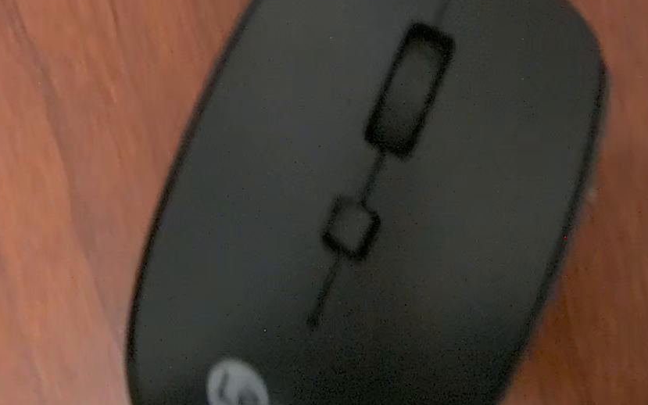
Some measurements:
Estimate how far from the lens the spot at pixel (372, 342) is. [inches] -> 3.0 in
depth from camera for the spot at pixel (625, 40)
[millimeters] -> 82 mm
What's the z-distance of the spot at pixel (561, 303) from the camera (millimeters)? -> 94 mm
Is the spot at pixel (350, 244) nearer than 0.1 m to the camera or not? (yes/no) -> yes
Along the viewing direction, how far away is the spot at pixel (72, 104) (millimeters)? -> 112 mm
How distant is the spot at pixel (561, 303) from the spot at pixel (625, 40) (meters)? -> 0.045 m
